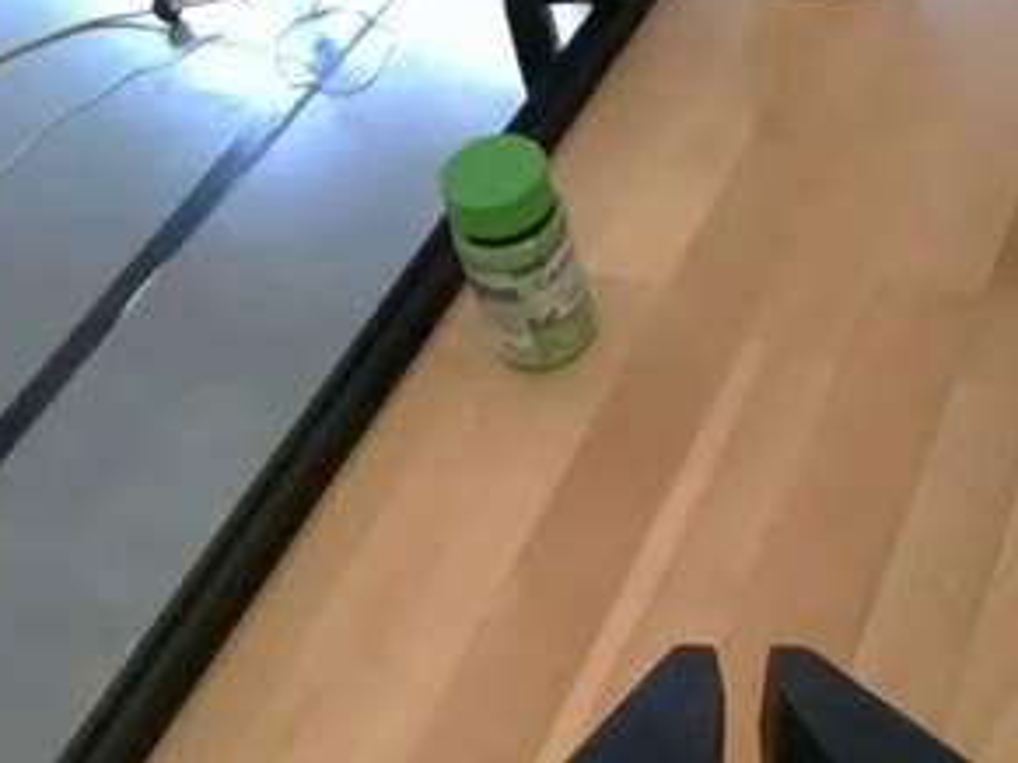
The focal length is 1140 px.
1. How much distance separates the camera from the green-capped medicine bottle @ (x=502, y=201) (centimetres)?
44.5
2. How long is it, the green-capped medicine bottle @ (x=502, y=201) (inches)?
4.0
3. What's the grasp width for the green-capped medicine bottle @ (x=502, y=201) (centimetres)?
4.3
